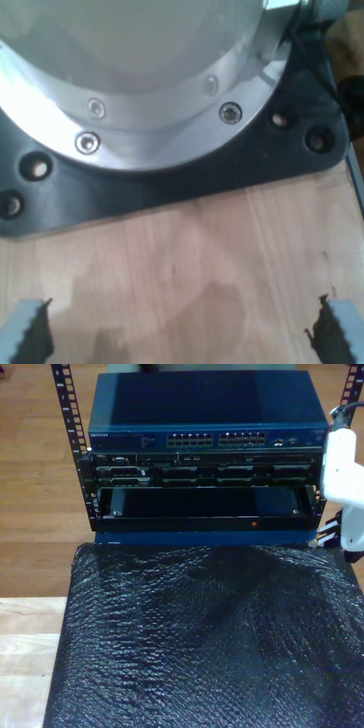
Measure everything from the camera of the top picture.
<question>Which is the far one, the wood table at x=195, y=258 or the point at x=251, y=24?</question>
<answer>The wood table at x=195, y=258</answer>
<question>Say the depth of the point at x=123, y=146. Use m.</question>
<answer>~0.158 m</answer>
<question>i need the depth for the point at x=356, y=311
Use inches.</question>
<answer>~4.4 in</answer>
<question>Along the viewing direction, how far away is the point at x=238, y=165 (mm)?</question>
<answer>~187 mm</answer>
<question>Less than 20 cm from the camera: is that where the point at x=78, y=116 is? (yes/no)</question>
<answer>Yes</answer>
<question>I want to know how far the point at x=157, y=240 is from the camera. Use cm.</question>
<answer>~18.8 cm</answer>
